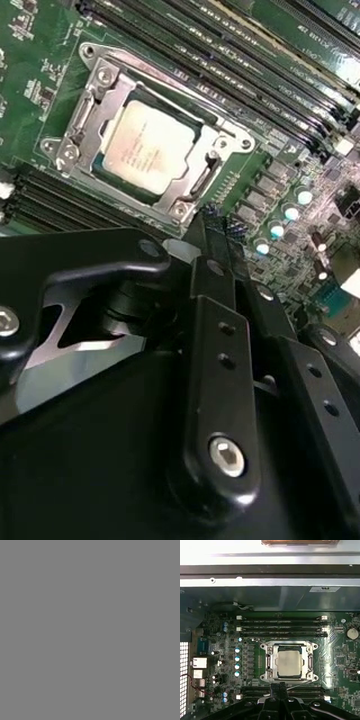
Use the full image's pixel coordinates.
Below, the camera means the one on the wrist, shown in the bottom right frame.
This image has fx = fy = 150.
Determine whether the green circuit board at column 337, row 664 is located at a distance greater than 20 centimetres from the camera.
Yes
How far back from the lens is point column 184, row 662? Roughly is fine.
Estimated at 22 centimetres.
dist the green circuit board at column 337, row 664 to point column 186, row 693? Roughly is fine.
roughly 26 centimetres
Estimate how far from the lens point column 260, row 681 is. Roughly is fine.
The depth is 26 centimetres.
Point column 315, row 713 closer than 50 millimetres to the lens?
No
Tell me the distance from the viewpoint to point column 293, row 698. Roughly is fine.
It's 11 centimetres away.
